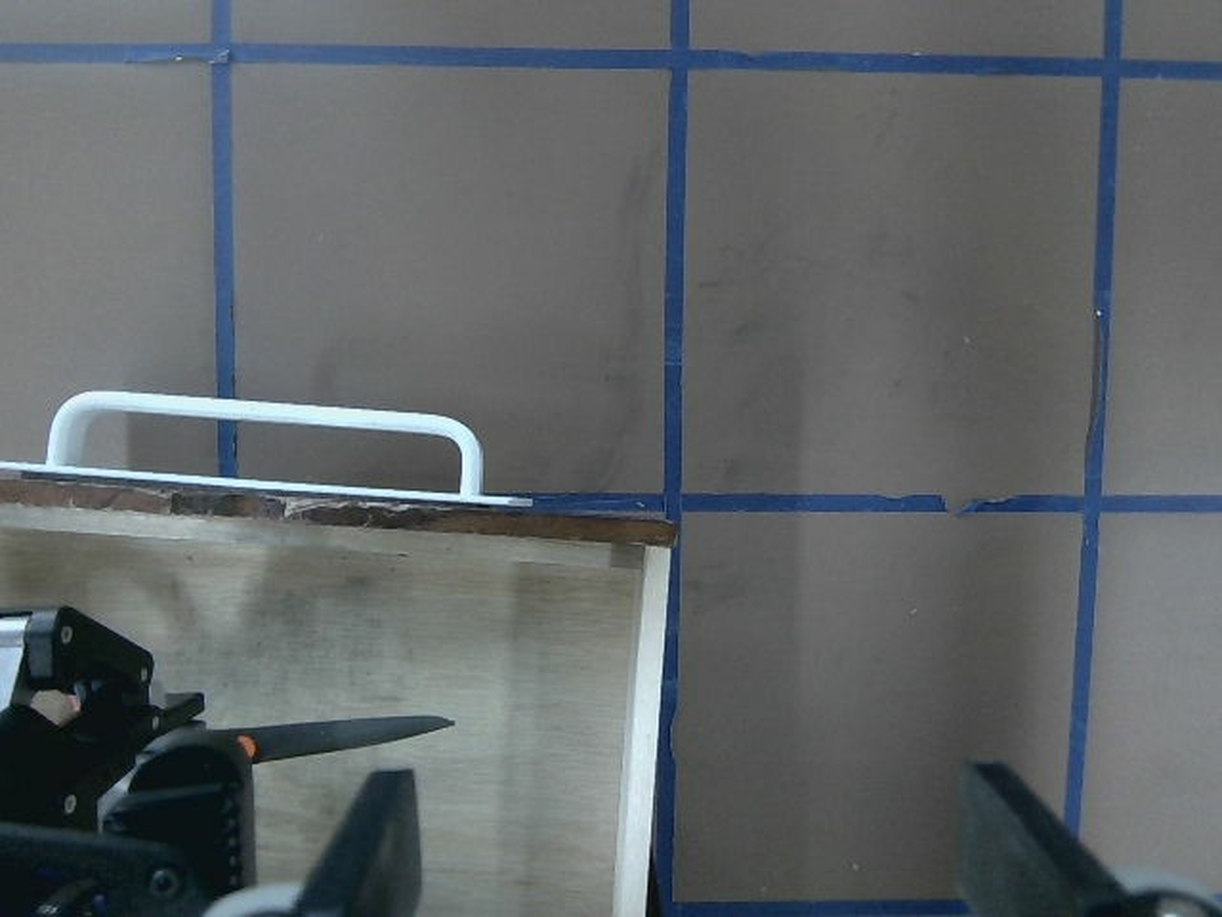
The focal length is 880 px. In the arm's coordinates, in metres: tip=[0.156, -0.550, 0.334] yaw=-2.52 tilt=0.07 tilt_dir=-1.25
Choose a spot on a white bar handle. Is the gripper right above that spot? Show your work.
White bar handle: at (65, 440)
Where the gripper would land: (638, 595)
Error right in the image ≈ -0.229 m
Error up in the image ≈ 0.065 m
Image right, in the arm's axes = (cos(yaw), sin(yaw)) = (cos(-2.52), sin(-2.52)) = (-0.813, -0.582)
Image up, in the arm's axes = (-sin(yaw), cos(yaw)) = (0.582, -0.813)
Move = error right × image right + error up × image up = -0.229 × (-0.813, -0.582) + 0.065 × (0.582, -0.813) = (0.224, 0.080) m
Goal = tip + move = (0.156, -0.550) + (0.224, 0.080) = (0.380, -0.470) m
Distance to move = √(0.224² + 0.080²) = 0.238 m
Lined up (within 0.02 m)? 0.238 ≥ 0.02, so no
